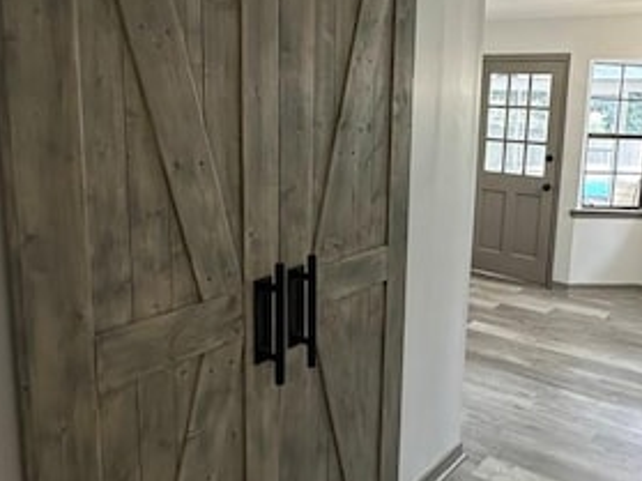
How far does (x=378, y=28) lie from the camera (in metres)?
1.86

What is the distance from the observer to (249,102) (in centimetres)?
149

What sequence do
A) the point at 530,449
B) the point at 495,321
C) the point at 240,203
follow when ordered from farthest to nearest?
the point at 495,321 → the point at 530,449 → the point at 240,203

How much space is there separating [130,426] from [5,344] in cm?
34

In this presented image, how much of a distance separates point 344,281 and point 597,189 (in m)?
4.57

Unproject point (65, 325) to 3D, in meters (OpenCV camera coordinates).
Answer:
(-0.49, 0.16, 1.23)

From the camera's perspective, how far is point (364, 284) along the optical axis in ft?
6.64

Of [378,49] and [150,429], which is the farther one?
[378,49]

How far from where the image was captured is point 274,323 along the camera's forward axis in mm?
1683

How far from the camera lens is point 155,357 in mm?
1416

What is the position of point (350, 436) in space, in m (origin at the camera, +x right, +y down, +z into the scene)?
(0.12, 0.68, 2.10)

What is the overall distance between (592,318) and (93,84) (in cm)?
466

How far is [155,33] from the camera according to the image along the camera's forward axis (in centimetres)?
128

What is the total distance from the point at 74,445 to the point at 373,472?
4.24 feet

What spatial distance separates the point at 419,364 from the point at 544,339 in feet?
7.57

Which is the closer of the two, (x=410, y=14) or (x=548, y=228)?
(x=410, y=14)

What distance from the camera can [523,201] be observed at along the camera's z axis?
5744 millimetres

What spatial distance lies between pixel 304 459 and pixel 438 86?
144 cm

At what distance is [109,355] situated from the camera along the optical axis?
1.33 m

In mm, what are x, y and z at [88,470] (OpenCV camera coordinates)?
(-474, 477, 1330)

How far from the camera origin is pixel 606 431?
3.14 meters

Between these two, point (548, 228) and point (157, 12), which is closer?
point (157, 12)

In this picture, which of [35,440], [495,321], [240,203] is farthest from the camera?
[495,321]
